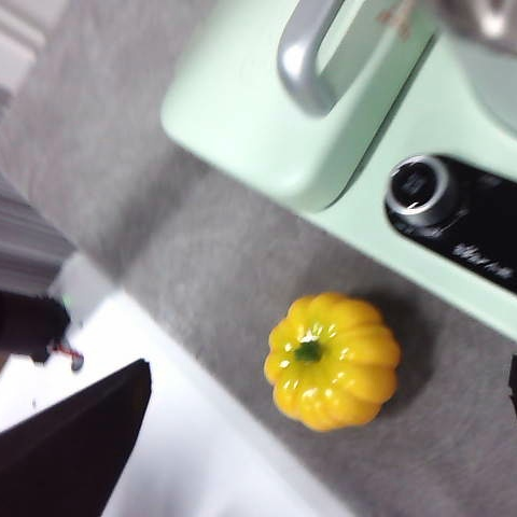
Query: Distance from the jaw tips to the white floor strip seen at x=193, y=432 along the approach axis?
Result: Approx. 0.196 m.
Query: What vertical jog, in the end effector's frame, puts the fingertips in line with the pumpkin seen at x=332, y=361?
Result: It's 0.080 m down in the gripper's frame.
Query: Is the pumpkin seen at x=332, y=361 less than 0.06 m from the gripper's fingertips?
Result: Nope
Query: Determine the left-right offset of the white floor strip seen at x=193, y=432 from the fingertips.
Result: Maybe 0.105 m to the left.
